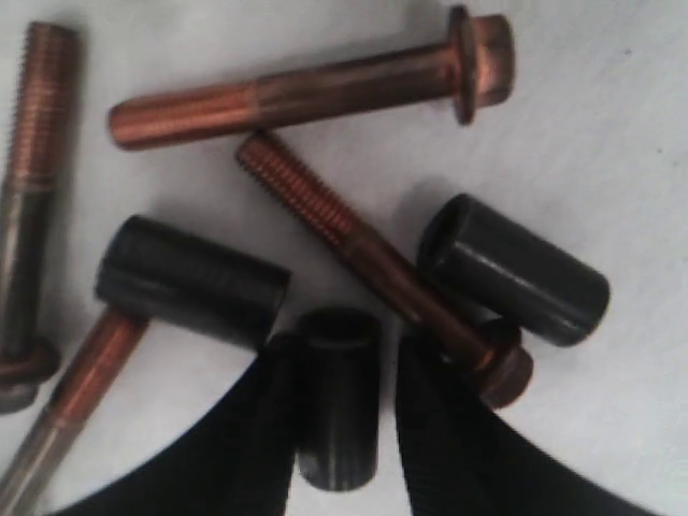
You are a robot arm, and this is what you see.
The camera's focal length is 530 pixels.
1. Roughly how far is the worktop @ column 645, row 161 from the loose bolt @ column 376, row 259 in the actual scene? I need it in inches. No need to be exact.
2
